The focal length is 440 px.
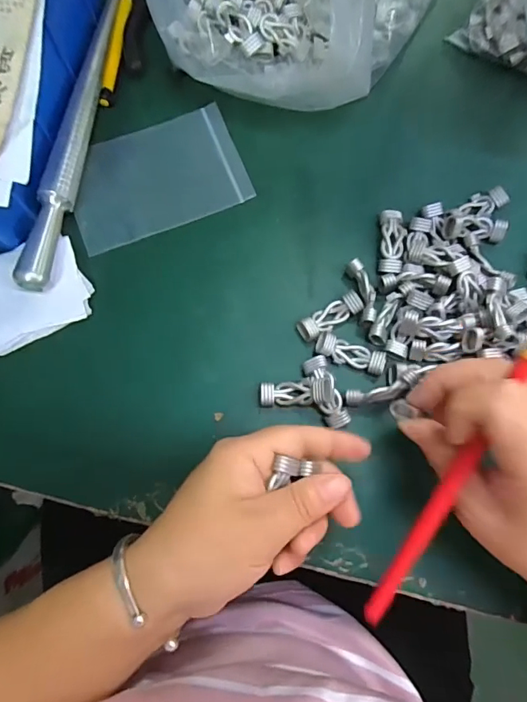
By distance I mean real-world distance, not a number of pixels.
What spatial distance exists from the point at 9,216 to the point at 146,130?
0.118 m

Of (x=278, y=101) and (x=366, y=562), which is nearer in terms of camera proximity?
(x=366, y=562)

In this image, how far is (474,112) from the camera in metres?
0.332

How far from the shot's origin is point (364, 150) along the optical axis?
1.065 ft

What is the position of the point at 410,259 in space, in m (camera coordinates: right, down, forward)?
(0.099, -0.062, 0.299)

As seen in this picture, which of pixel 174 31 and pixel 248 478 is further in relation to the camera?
pixel 174 31

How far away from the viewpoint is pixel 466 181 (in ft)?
1.044

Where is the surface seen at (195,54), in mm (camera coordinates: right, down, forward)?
(-46, -200, 300)

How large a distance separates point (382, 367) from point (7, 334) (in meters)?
0.237

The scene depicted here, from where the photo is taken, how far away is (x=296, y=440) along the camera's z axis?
0.237m

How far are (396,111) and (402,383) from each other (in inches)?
8.16

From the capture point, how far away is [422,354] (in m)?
0.283

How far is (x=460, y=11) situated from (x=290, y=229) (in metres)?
0.244

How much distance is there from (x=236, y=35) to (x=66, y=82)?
0.124 m

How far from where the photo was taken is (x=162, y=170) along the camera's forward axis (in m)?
0.322

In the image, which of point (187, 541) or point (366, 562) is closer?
point (187, 541)

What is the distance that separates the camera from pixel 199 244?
310mm

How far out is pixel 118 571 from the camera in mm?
207

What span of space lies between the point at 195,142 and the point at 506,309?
243 mm

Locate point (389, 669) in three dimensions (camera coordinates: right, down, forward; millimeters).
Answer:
(91, 230, 320)

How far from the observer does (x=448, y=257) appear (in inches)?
11.49

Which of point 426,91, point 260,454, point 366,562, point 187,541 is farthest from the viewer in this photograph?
point 426,91

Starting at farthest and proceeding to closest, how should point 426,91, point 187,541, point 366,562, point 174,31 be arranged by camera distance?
point 426,91, point 174,31, point 366,562, point 187,541
